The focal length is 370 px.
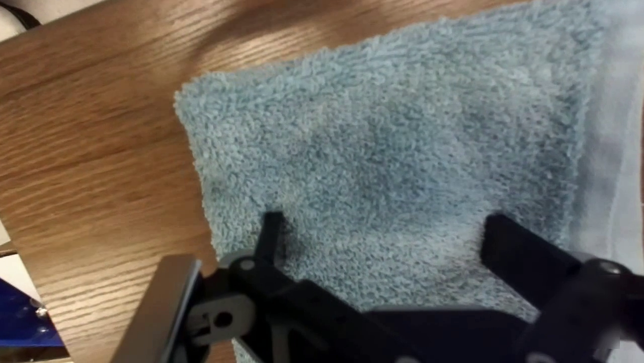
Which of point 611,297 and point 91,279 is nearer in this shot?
point 611,297

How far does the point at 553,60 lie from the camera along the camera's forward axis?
13.9 centimetres

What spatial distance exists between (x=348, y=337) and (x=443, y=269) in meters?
0.100

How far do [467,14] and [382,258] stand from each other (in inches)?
4.14

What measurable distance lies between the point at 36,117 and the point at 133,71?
2.03 inches

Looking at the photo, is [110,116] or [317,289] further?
[110,116]

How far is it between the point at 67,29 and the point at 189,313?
5.32 inches

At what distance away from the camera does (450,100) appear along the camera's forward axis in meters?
0.144

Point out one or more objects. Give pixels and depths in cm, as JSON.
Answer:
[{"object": "flat towel", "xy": [382, 161], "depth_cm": 15.3}]

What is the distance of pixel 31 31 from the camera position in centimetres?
15.7

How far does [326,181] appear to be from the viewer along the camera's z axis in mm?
158

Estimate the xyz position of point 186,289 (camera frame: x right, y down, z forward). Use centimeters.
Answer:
(-3.7, 2.9, 10.0)

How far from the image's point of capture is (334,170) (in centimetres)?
15.6

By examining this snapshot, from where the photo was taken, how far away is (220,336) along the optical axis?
11.4 centimetres

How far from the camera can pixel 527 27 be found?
138mm

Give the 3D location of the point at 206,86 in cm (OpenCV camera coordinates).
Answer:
(-4.9, -4.0, 15.4)

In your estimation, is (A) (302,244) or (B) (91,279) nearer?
(A) (302,244)

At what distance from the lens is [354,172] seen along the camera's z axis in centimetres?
15.6
